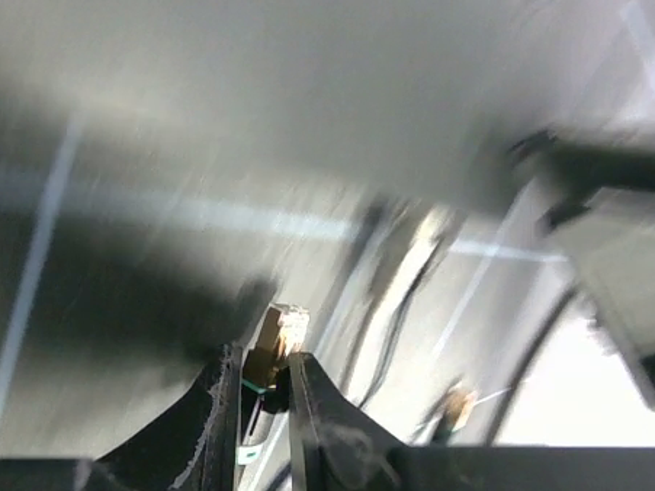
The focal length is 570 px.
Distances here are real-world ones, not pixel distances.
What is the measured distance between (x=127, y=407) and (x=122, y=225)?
0.162 ft

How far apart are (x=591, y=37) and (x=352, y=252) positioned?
0.441 ft

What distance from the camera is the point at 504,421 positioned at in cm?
48.5

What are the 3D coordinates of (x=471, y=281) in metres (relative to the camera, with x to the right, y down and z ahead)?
(0.064, 0.016, 0.262)

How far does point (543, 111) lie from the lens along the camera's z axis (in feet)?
0.752

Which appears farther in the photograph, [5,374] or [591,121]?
[591,121]

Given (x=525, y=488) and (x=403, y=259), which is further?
(x=403, y=259)

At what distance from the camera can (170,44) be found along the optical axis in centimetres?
9.6

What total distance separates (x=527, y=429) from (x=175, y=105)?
0.562 meters

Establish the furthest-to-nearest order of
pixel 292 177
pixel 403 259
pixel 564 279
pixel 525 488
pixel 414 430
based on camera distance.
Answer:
pixel 564 279 > pixel 414 430 > pixel 403 259 > pixel 292 177 > pixel 525 488

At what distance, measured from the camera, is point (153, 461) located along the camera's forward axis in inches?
2.83

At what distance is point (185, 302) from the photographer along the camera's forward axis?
0.419 feet

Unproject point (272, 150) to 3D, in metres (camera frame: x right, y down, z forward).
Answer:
(-0.012, -0.021, 0.127)

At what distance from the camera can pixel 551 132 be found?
151 millimetres

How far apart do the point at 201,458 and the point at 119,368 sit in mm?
56

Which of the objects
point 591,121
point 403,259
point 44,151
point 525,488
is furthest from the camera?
point 591,121

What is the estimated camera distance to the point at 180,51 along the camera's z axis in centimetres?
9.8

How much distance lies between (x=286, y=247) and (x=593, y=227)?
72 mm

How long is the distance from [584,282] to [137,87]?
0.384ft

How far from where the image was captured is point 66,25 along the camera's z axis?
0.082 m

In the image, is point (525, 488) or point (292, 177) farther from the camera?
point (292, 177)

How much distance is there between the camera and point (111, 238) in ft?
0.343

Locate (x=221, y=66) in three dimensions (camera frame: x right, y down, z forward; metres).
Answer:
(-0.020, -0.033, 0.106)
